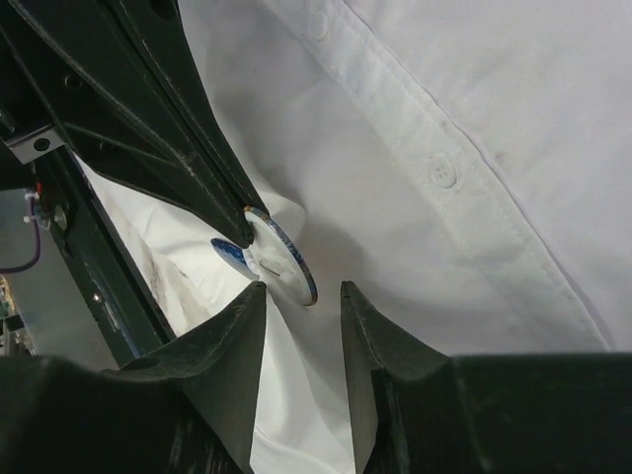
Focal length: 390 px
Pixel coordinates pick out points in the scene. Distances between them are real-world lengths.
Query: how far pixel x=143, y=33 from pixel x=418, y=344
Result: 11.8 cm.
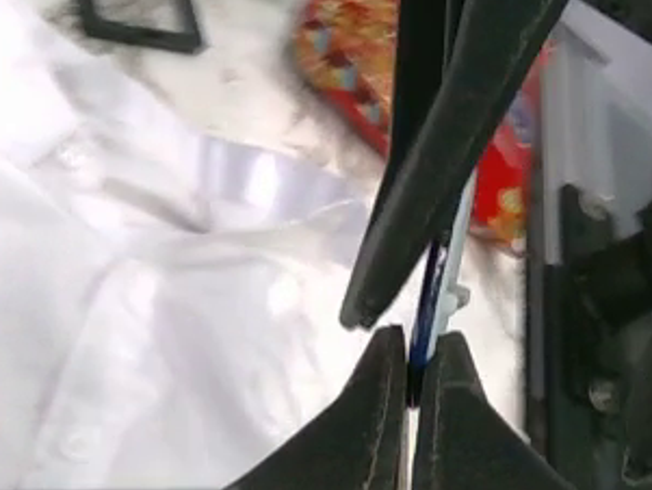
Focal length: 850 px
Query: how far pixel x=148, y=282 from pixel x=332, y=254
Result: 10.3 cm.
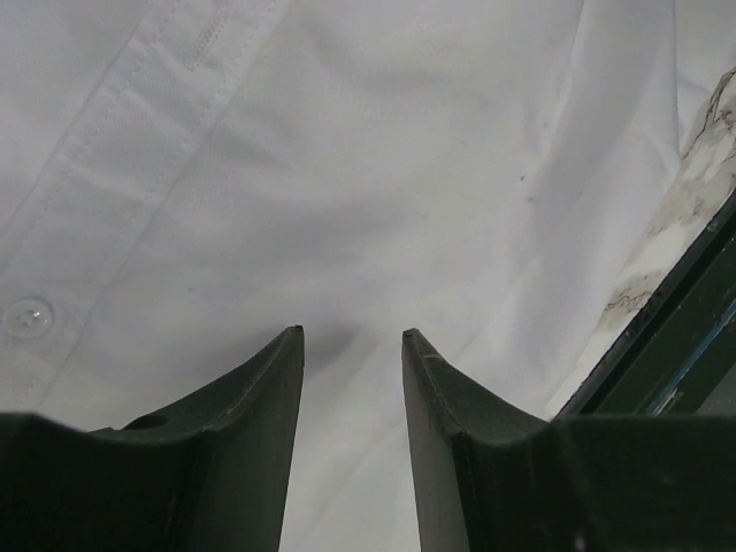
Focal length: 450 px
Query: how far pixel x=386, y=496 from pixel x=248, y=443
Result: 13.8 cm.
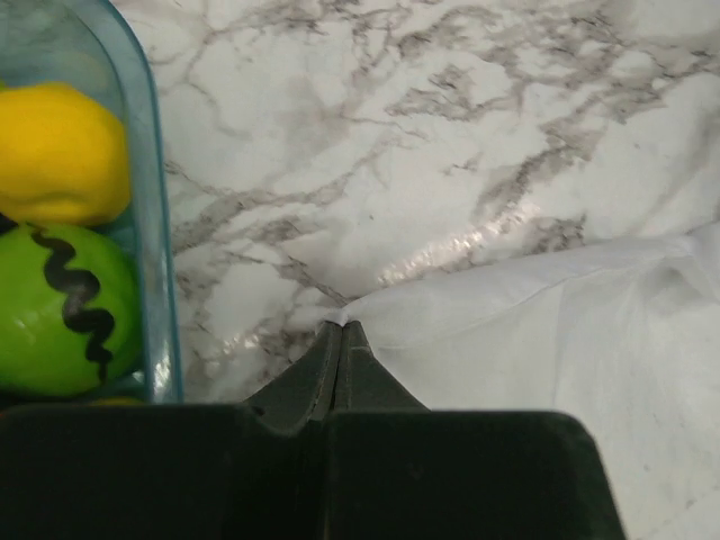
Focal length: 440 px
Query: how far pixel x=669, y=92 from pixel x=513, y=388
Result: 27.3 cm.
